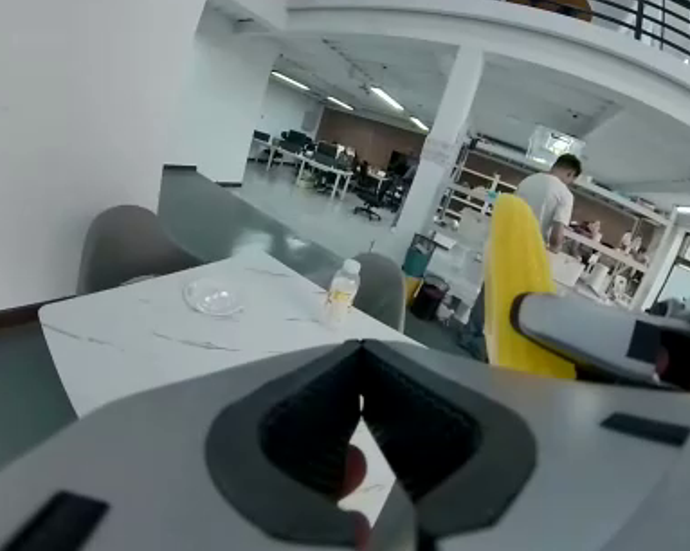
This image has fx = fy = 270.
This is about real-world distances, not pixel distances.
d(point (299, 101), point (283, 53)) = 1.26 m
less depth (point (317, 260) vs point (418, 31)) = point (418, 31)
point (177, 353) z distance from camera = 0.50 m
